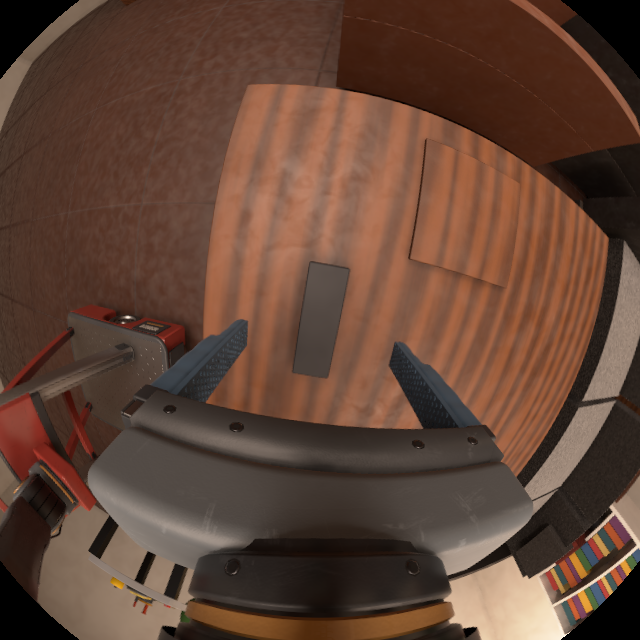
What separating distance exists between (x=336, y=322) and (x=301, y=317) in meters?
0.044

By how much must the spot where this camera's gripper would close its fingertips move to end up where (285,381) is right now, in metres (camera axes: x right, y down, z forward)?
(-0.051, 0.069, 0.137)

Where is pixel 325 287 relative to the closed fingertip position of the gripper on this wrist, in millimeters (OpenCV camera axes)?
(6, -60, 82)

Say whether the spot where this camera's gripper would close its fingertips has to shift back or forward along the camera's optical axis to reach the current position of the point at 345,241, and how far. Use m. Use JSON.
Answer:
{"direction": "forward", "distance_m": 0.083}

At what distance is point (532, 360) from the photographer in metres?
0.340

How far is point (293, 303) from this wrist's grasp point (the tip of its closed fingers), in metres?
0.119

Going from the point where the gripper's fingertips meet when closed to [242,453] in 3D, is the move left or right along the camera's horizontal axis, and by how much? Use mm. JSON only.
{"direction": "left", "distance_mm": 21}

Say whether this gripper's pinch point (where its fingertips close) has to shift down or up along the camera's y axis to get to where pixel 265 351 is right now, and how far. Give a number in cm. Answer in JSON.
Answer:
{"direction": "down", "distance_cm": 2.3}

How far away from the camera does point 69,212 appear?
25.85 inches

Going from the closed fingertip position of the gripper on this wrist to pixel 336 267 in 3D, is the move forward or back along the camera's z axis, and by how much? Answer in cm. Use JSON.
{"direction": "forward", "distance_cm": 7.5}

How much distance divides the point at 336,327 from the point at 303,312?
4.5cm

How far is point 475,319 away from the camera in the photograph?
0.318 meters

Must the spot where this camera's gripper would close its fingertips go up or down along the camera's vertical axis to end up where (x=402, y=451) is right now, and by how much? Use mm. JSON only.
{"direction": "down", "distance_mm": 20}

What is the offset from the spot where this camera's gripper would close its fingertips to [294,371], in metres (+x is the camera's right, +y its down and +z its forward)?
(-0.035, 0.049, 0.112)

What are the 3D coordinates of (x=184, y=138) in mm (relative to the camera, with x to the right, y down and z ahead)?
(-505, -676, 618)

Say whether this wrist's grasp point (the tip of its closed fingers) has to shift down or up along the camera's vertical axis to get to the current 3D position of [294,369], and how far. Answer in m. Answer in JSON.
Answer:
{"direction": "down", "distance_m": 0.046}

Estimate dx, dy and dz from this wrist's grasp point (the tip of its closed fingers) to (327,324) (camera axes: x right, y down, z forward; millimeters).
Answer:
(9, -15, 94)

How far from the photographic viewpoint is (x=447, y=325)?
320 mm

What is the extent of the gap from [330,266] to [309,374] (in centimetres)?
14.5

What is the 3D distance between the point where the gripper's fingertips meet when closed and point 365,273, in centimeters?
13.7
